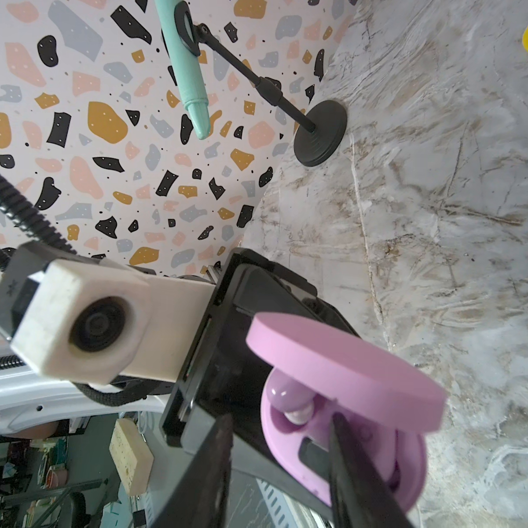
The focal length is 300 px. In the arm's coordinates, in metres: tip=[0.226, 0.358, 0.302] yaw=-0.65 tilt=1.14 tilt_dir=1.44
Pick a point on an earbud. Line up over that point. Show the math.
Earbud: pixel (287, 393)
Where the gripper would land: (304, 428)
Offset right in the image ≈ -0.004 m
Offset up in the image ≈ 0.010 m
Image right, in the arm's axes = (cos(yaw), sin(yaw)) = (cos(-0.65), sin(-0.65)) = (0.796, -0.605)
Image up, in the arm's axes = (-sin(yaw), cos(yaw)) = (0.605, 0.796)
Move = offset right × image right + offset up × image up = -0.004 × (0.796, -0.605) + 0.010 × (0.605, 0.796) = (0.003, 0.010) m
Goal = tip + move = (0.226, 0.358) + (0.003, 0.010) = (0.229, 0.368) m
Length of the move = √(0.003² + 0.010²) = 0.010 m
Already lined up (within 0.02 m)? 0.010 < 0.02, so yes
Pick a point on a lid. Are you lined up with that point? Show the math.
Lid: pixel (344, 370)
Where the gripper would land: (304, 428)
Offset right in the image ≈ 0.035 m
Offset up in the image ≈ 0.013 m
Image right, in the arm's axes = (cos(yaw), sin(yaw)) = (cos(-0.65), sin(-0.65)) = (0.796, -0.605)
Image up, in the arm's axes = (-sin(yaw), cos(yaw)) = (0.605, 0.796)
Move = offset right × image right + offset up × image up = 0.035 × (0.796, -0.605) + 0.013 × (0.605, 0.796) = (0.036, -0.011) m
Goal = tip + move = (0.226, 0.358) + (0.036, -0.011) = (0.262, 0.347) m
Length of the move = √(0.036² + (-0.011)²) = 0.038 m
Lined up (within 0.02 m)? 0.038 ≥ 0.02, so no
